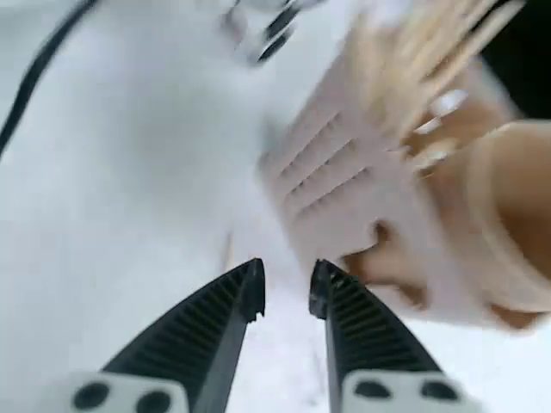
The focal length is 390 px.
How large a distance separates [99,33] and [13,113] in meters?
0.093

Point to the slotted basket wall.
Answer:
(336, 185)

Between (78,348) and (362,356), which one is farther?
(78,348)

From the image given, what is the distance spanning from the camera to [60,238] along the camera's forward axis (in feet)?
0.872

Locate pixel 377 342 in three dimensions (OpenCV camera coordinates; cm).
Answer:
(2.5, 3.3, 9.2)

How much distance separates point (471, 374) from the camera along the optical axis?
331 mm

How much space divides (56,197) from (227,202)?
120 mm

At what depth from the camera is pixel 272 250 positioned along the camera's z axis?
1.010 feet

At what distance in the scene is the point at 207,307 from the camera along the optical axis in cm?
10.8

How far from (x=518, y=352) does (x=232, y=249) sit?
10.86 inches

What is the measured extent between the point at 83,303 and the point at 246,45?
25.4 centimetres

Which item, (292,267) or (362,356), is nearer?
(362,356)

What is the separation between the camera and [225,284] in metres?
0.120

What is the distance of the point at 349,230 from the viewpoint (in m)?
0.236

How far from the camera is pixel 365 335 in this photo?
3.74 inches

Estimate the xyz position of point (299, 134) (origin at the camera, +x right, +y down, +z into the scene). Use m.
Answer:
(0.018, -0.043, 0.252)

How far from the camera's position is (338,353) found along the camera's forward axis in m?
0.089

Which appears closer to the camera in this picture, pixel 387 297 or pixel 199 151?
pixel 387 297
